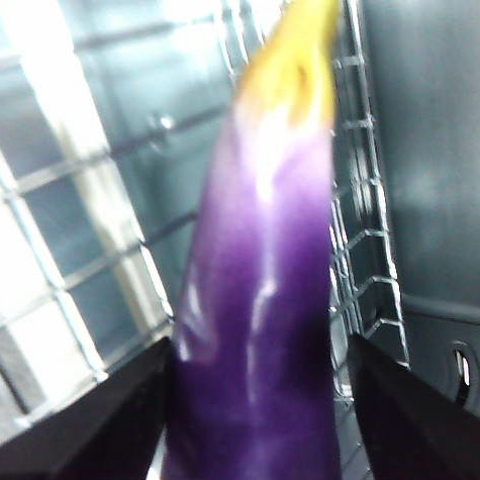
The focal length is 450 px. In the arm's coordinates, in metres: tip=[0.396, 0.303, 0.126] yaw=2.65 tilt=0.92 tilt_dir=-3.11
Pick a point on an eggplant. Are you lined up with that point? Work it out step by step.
Eggplant: pixel (253, 413)
Going straight down, the gripper lands at: (263, 350)
Error right in the image ≈ -0.019 m
Error up in the image ≈ -0.010 m
Image right, in the arm's axes = (cos(yaw), sin(yaw)) = (cos(2.65), sin(2.65)) = (-0.882, 0.472)
Image up, in the arm's axes = (-sin(yaw), cos(yaw)) = (-0.472, -0.882)
Move = error right · image right + error up · image up = -0.019 · (-0.882, 0.472) + (-0.010) · (-0.472, -0.882) = (0.021, 0.000) m
Target = tip + move = (0.396, 0.303) + (0.021, 0.000) = (0.417, 0.303) m
Distance to move = √(0.021² + 0.000²) = 0.021 m
Lined up (within 0.02 m)? 0.021 ≥ 0.02, so no
